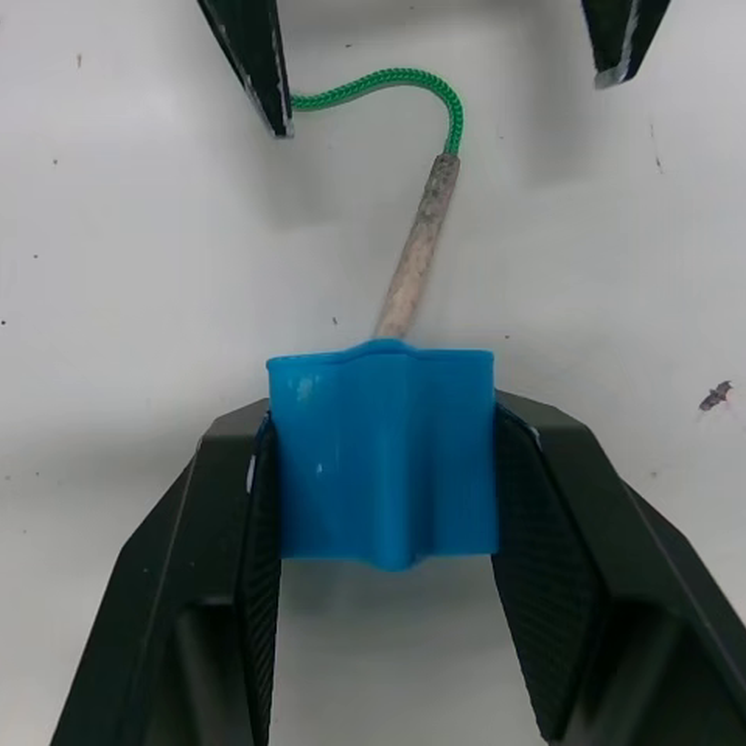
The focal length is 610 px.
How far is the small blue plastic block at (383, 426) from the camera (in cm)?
8.0
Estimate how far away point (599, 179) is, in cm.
10.9
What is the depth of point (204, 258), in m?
0.107
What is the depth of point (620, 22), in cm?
8.5
